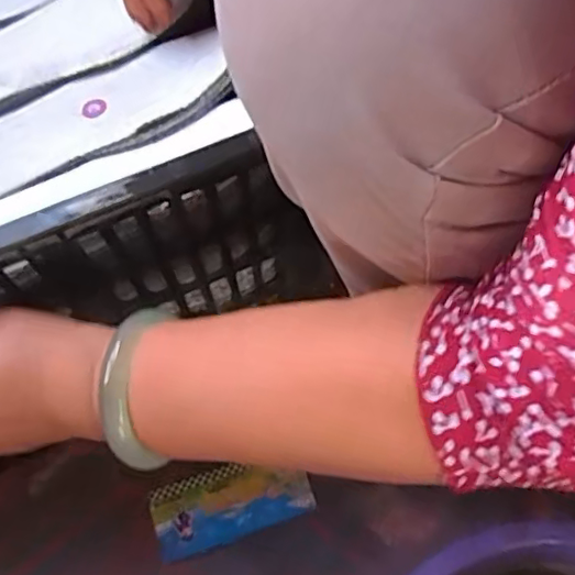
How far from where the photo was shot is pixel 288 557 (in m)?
0.499

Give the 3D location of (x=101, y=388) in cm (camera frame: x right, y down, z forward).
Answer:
(-8.4, 4.6, 29.4)

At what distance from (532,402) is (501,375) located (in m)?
0.015

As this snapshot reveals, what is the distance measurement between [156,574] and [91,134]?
1.087 ft

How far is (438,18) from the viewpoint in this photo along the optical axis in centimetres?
15.1

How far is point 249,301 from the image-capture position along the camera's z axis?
1.652 feet

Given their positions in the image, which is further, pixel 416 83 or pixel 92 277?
pixel 92 277

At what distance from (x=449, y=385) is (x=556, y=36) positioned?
12.1cm

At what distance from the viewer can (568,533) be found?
1.285ft

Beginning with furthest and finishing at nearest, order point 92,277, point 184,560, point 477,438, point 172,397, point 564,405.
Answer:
point 184,560
point 92,277
point 172,397
point 477,438
point 564,405

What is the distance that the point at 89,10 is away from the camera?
0.443 m

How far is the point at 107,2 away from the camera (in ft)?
1.445

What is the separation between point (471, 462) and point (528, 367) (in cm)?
5.6

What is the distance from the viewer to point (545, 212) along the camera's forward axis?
18.0cm

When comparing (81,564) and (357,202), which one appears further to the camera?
(81,564)

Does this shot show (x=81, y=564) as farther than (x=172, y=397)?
Yes

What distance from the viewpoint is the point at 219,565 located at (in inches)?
19.50

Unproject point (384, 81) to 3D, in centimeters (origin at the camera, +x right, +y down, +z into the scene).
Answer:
(2.5, -5.2, 16.2)

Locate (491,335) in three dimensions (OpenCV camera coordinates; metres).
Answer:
(0.070, 0.017, 0.214)

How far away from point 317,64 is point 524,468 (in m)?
0.158

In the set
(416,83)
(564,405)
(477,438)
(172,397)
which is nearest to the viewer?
(416,83)

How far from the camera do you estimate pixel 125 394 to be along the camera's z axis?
0.289m

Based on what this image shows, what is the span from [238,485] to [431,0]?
436 mm
